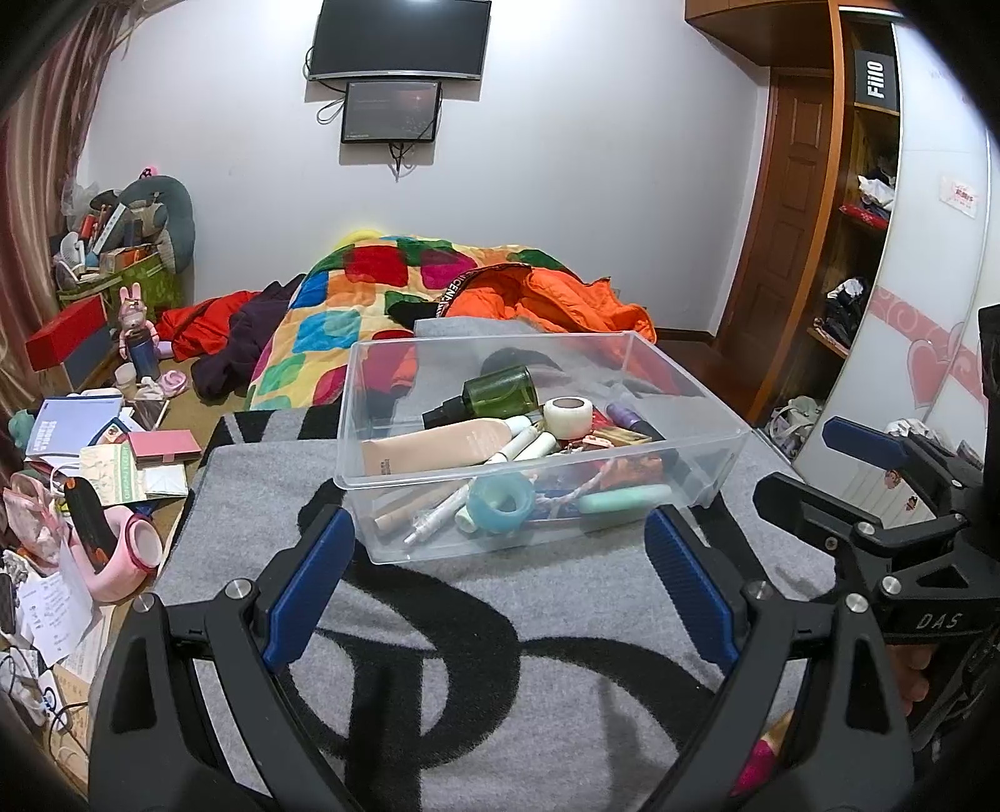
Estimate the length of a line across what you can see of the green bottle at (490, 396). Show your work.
Physical size ≈ 9.3 cm
Endpoints: (423, 414), (533, 386)
Apparent size = √((533 - 423)² + (414 - 386)²) = 114 px
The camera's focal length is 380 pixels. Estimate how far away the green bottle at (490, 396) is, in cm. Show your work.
Depth = focal length × physical size / apparent size = 380 × 9.3 / 114 = 31.0 cm
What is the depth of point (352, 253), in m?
0.822
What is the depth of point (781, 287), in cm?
168.6
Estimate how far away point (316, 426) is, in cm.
31.4
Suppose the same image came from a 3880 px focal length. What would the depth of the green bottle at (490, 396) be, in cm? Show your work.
Depth = focal length × physical size / apparent size = 3880 × 9.3 / 114 = 316.5 cm
